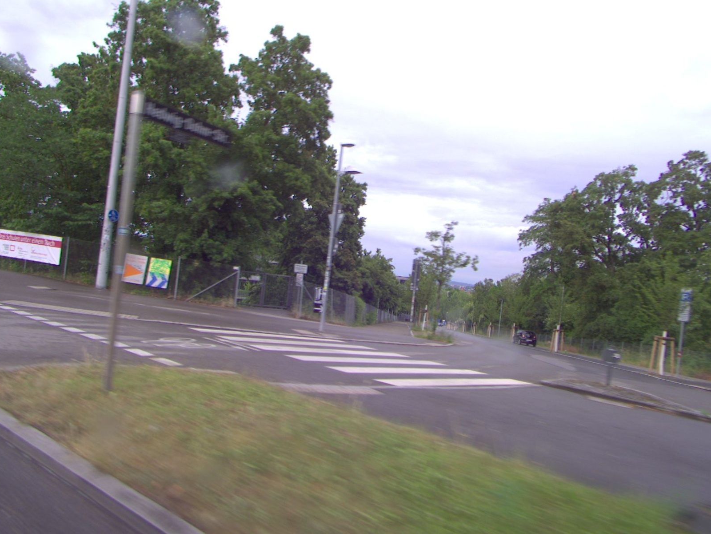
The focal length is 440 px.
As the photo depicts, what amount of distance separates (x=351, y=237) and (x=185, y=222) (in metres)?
18.3

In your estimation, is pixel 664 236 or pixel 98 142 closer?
pixel 98 142

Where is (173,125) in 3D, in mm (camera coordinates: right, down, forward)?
(-1774, -1323, 4318)

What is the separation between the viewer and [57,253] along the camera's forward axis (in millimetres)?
16551

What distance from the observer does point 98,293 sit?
1468 cm

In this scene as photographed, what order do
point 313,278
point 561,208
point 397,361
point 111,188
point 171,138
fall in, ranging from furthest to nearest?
1. point 561,208
2. point 313,278
3. point 111,188
4. point 397,361
5. point 171,138

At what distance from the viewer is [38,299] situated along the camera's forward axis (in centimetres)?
1147

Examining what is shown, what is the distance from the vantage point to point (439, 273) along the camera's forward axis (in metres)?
21.5

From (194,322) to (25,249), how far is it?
34.1 feet

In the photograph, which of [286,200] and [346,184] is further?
[346,184]

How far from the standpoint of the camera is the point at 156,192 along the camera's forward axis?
57.5ft

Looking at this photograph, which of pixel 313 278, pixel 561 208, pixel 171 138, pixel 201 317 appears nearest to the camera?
pixel 171 138

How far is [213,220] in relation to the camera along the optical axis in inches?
660

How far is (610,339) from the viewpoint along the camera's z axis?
3729 centimetres

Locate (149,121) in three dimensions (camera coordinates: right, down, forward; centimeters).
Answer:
(-193, -131, 417)

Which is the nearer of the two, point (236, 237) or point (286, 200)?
point (236, 237)

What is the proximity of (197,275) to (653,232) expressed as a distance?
3173 centimetres

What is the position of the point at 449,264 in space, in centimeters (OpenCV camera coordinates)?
(453, -8, 2123)

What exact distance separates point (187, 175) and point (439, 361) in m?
10.7

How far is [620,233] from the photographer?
135 ft

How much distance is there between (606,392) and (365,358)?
526 cm

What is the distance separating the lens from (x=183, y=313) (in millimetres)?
13009

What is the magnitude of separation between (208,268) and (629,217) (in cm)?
3715
